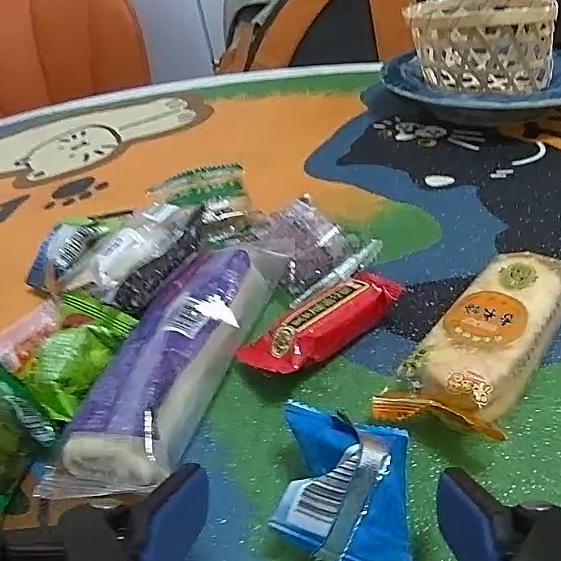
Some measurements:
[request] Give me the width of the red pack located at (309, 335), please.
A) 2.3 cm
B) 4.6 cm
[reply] A
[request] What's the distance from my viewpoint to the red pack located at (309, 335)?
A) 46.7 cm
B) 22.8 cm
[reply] B
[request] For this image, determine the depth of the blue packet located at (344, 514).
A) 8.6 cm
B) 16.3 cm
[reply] B
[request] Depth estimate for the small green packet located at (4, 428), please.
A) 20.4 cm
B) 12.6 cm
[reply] A
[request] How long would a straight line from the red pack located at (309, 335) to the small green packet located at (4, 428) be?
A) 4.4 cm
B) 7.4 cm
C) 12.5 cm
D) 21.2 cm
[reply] C
